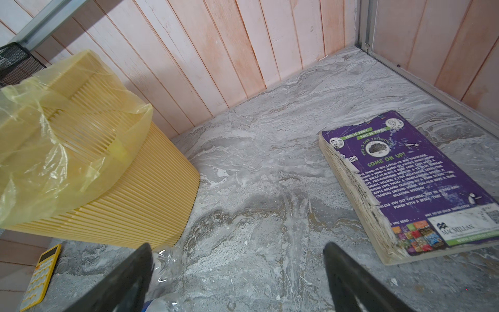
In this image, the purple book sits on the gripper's right.
